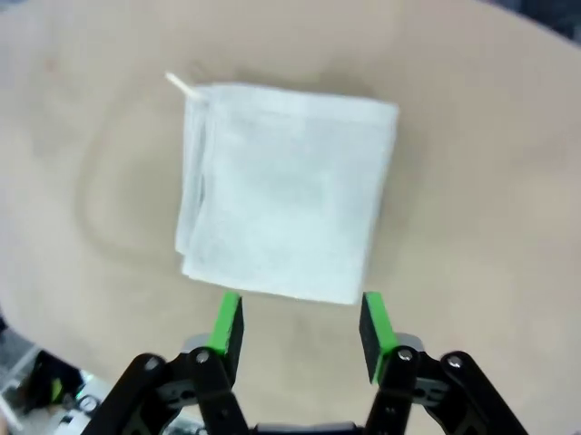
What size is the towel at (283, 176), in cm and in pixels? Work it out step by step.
Physical span ≈ 18.1 cm
Endpoints: (270, 293), (293, 91)
Span in pixels = sqrt((293 - 270)^2 + (293 - 91)^2) = 203 px
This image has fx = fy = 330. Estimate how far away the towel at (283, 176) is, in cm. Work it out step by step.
Distance = focal length * physical span / span in pixels = 330 * 18.1 / 203 = 29.4 cm
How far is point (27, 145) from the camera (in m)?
0.33
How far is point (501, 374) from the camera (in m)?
0.33
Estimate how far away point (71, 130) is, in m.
0.31
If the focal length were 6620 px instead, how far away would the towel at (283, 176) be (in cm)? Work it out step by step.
Distance = focal length * physical span / span in pixels = 6620 * 18.1 / 203 = 590.3 cm
